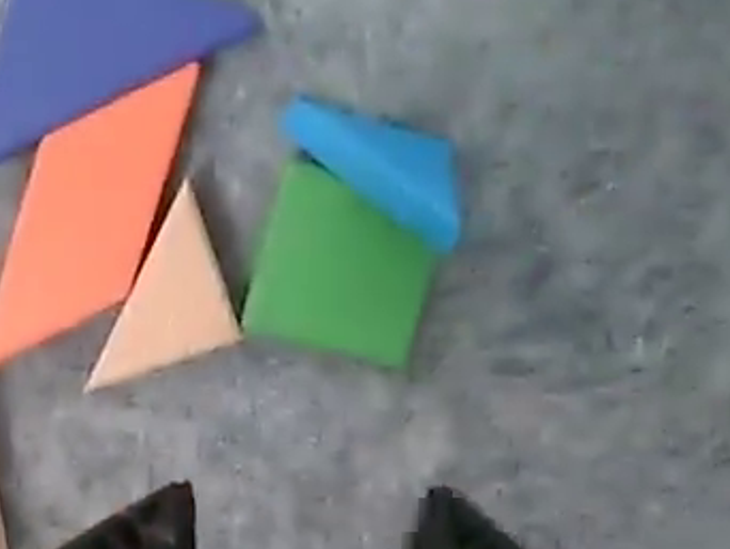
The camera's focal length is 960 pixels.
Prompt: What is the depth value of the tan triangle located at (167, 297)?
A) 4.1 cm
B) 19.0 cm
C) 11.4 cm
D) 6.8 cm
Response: B

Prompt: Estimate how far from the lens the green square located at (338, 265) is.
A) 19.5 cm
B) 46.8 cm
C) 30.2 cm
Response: A

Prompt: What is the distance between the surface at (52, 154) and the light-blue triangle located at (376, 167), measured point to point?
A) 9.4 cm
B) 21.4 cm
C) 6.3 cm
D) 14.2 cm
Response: C

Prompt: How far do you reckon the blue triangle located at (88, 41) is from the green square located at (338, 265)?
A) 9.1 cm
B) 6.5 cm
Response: B

